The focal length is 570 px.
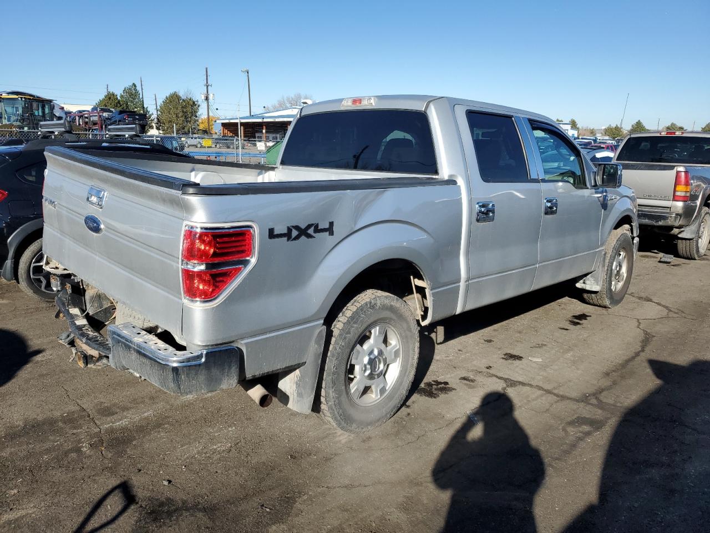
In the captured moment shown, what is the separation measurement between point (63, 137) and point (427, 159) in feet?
21.5

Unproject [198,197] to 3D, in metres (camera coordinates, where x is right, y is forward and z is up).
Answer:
(-0.70, 2.53, 0.30)

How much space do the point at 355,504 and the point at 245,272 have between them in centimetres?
133

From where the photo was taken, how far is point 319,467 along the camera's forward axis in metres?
3.24

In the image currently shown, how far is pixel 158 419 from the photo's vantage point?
3693mm

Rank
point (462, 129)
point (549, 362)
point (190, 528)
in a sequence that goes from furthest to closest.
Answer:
point (549, 362)
point (462, 129)
point (190, 528)

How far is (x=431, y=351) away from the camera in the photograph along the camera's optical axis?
199 inches

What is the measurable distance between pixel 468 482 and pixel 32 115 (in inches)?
1276

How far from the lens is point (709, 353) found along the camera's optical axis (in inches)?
204

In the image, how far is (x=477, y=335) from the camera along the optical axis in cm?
557

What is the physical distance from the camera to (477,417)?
12.7 feet

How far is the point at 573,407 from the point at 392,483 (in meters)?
1.67

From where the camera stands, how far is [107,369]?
4.41 meters

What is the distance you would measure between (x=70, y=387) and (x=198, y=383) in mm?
1938

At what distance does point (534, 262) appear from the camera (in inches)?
187

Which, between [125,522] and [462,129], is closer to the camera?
[125,522]

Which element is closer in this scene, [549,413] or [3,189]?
[549,413]

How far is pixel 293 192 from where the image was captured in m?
2.84

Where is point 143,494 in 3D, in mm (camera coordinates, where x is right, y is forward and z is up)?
(-1089, 2920, -1175)

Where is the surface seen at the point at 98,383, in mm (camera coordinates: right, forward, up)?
(-1879, 4156, -859)

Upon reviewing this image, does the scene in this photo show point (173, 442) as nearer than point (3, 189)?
Yes

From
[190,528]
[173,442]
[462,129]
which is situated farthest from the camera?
[462,129]

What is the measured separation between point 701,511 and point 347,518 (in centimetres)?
183
